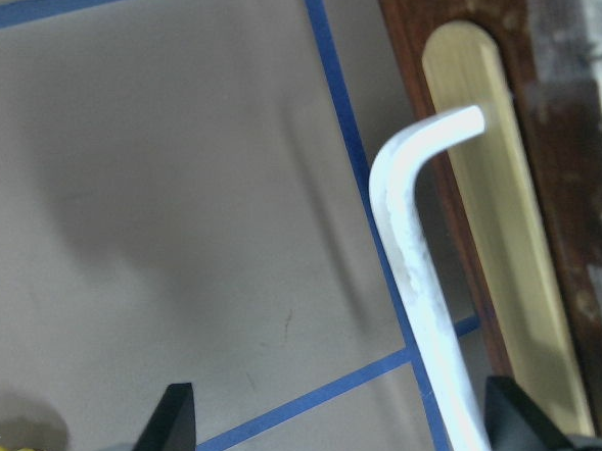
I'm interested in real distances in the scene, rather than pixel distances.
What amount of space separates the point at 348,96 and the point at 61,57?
5.69 inches

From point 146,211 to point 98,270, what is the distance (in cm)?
3.8

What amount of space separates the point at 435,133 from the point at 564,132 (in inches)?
1.18

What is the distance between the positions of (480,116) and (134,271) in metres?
0.18

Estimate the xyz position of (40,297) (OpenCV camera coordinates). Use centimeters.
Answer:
(-12.7, 3.5, 22.9)

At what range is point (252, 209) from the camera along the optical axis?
25.5cm

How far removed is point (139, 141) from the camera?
23.4 centimetres

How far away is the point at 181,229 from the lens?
245 mm

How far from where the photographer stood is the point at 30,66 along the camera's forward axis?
216 millimetres

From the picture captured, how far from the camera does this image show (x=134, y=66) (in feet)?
0.75

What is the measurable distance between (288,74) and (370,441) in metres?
0.22

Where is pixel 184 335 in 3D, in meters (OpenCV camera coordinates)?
(-0.062, 0.058, 0.252)

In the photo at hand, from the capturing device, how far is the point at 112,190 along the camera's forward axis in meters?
0.23

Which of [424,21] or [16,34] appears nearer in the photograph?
[424,21]

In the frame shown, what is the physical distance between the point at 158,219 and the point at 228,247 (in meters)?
0.04

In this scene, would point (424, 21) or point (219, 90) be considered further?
point (219, 90)

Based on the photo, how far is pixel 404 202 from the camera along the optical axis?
0.12 meters

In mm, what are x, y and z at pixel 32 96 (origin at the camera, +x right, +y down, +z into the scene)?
(-124, -60, 218)

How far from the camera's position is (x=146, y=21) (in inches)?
8.98

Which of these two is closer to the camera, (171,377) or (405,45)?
(405,45)

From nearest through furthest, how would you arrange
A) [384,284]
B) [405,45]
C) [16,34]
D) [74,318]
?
[405,45] < [16,34] < [74,318] < [384,284]

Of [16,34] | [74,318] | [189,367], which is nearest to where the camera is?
[16,34]

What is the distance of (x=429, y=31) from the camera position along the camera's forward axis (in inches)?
5.53
